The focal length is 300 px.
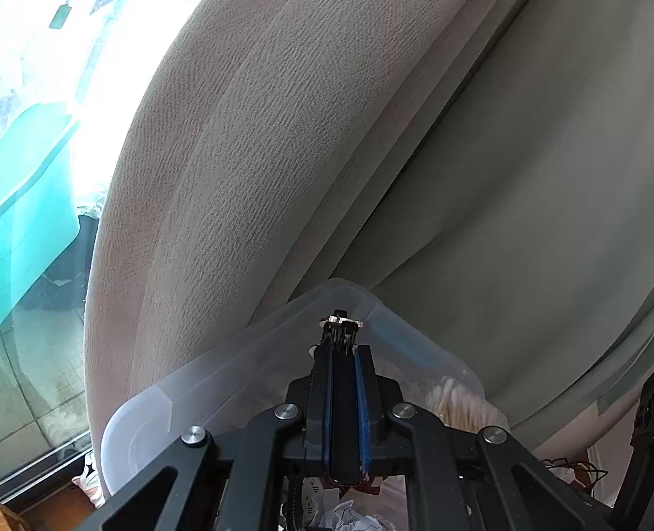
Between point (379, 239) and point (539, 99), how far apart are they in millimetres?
327

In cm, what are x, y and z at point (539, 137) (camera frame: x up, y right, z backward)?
(17.5, 28.1, -29.5)

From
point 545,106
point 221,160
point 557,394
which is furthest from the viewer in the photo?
point 557,394

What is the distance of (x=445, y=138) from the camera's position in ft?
1.170

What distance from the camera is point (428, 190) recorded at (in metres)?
0.389

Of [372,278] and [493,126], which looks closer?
[493,126]

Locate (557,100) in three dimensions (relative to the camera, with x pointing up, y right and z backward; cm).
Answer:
(23.2, 31.4, -26.9)

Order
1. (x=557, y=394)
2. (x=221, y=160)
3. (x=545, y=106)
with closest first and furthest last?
(x=221, y=160) → (x=545, y=106) → (x=557, y=394)

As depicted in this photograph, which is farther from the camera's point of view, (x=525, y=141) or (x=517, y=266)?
(x=517, y=266)

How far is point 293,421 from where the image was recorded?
0.243 feet

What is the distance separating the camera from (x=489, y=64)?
11.66 inches

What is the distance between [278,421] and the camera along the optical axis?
0.074m

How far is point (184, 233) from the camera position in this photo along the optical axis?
0.112 metres

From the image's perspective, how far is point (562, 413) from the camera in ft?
1.298

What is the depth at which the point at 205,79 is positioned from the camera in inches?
3.27

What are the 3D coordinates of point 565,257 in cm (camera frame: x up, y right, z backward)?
(1.5, 35.1, -33.6)

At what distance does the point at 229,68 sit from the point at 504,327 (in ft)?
1.577

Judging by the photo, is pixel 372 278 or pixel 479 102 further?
pixel 372 278

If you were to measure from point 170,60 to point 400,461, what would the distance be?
5.76 inches

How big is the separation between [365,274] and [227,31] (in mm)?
407

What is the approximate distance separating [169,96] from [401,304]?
435mm

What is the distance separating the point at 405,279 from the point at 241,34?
0.412 meters

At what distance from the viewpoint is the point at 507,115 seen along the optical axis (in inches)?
12.37
